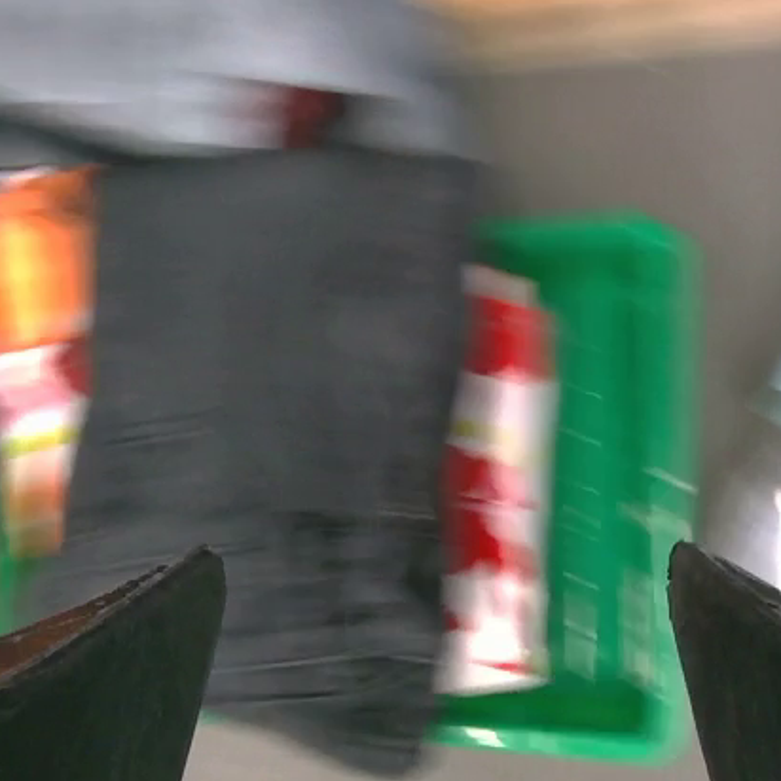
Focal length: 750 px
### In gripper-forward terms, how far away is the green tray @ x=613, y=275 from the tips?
22.9 centimetres

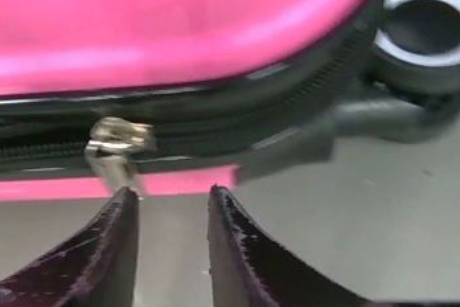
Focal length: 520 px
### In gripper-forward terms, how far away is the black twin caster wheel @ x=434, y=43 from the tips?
7.4 centimetres

